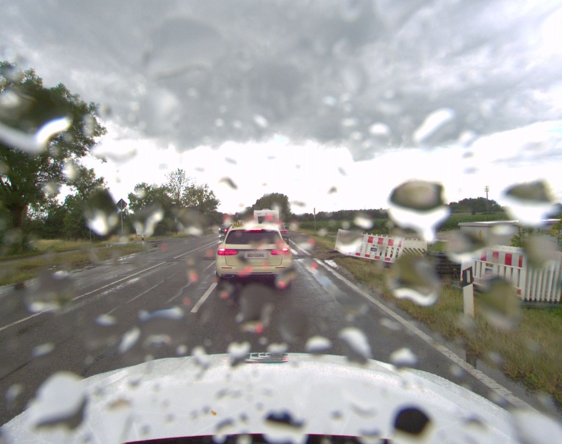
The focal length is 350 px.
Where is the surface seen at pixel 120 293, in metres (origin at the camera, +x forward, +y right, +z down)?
(7.55, -3.60, 1.56)

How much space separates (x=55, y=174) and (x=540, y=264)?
28306 millimetres

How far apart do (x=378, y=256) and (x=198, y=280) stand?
7.24 m

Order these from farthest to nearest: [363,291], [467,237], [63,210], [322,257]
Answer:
1. [63,210]
2. [467,237]
3. [322,257]
4. [363,291]

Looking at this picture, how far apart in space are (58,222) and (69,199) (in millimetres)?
4861

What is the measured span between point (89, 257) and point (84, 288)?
11540mm

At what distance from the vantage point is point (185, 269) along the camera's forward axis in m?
11.2

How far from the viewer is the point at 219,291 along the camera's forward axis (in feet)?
25.1

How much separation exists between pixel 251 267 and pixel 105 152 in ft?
70.0

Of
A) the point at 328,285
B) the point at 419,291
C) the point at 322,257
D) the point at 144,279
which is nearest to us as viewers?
the point at 419,291

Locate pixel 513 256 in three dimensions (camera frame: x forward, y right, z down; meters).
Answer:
(7.95, 4.91, 0.72)

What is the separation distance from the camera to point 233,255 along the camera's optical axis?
7.64 metres

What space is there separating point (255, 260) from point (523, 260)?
5441 millimetres

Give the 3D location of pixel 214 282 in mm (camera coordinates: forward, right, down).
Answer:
(8736, -1716, 1500)

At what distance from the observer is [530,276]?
757 centimetres

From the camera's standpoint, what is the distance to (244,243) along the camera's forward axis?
304 inches

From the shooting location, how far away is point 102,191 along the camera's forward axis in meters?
27.2

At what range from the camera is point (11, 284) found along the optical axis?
33.1ft

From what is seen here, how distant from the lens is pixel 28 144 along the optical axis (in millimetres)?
21097

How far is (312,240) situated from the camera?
94.6 feet

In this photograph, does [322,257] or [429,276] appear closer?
[429,276]

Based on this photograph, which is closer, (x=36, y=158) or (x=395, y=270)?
(x=395, y=270)

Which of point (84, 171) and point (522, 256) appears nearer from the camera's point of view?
point (522, 256)
